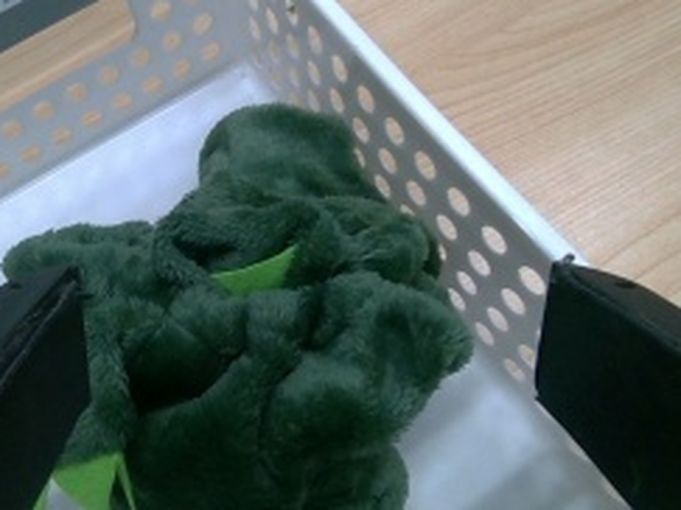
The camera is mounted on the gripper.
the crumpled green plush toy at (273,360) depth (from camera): 131 mm
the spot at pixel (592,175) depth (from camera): 247 mm
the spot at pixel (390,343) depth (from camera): 138 mm
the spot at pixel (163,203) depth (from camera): 236 mm
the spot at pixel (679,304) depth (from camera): 227 mm
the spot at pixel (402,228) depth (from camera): 168 mm
